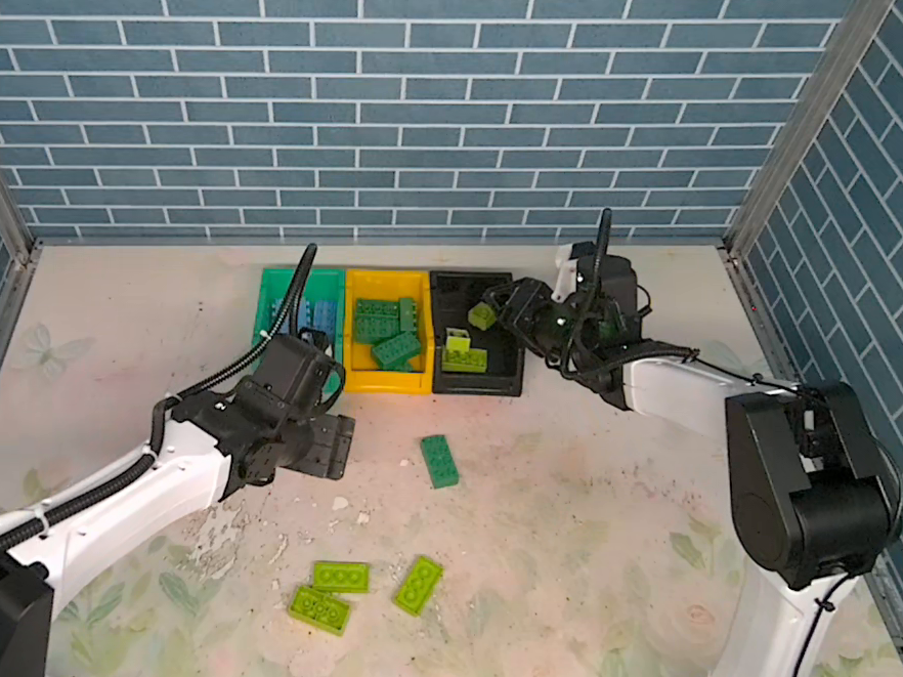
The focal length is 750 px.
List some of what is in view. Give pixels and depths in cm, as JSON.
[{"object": "black plastic bin", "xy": [459, 294], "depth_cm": 115.6}]
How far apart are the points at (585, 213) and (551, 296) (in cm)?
38.1
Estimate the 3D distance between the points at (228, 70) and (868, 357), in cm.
92.4
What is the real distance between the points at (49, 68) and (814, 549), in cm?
101.7
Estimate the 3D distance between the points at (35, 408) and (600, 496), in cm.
77.1
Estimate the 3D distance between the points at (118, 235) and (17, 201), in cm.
16.2
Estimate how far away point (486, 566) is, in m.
0.900
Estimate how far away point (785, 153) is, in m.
1.116
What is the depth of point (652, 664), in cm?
82.9
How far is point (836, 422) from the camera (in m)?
0.552
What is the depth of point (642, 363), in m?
0.719
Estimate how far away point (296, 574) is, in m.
0.885
